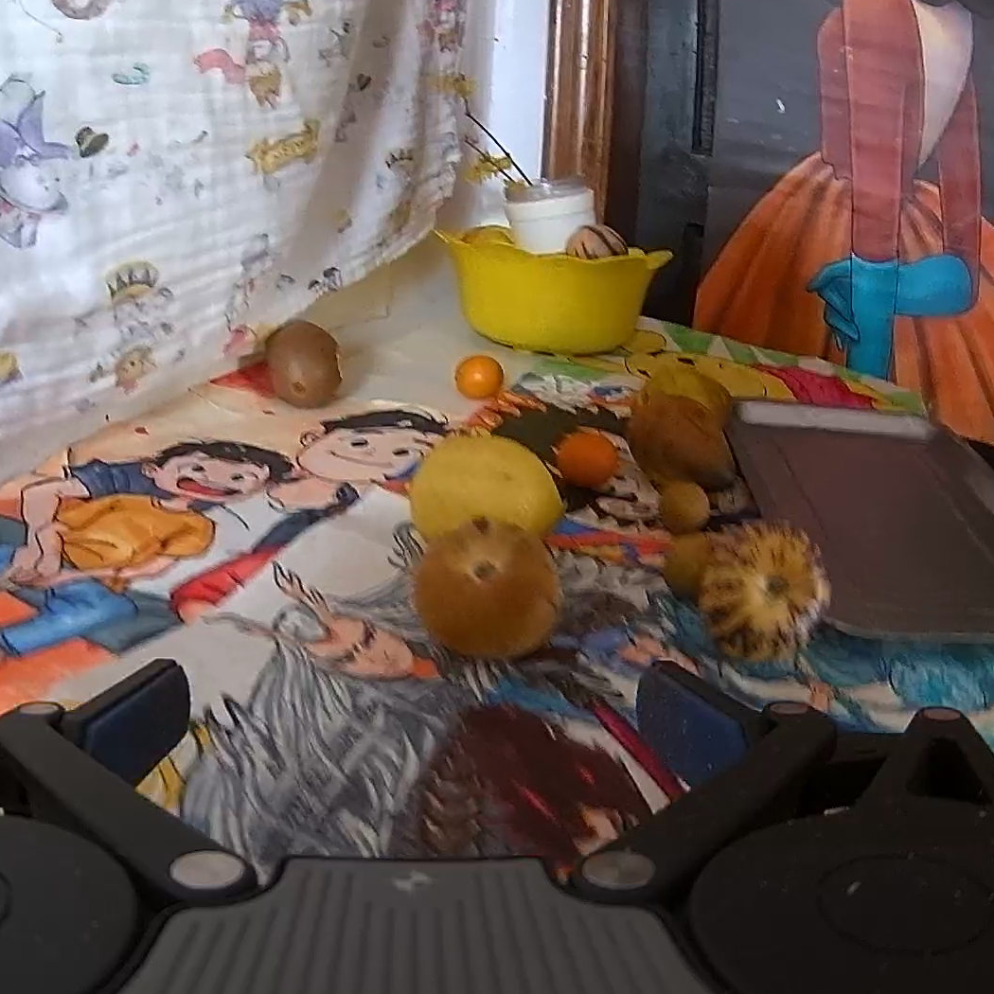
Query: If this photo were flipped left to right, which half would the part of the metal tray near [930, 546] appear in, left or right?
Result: Left.
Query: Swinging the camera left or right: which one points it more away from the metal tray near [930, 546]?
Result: Left.
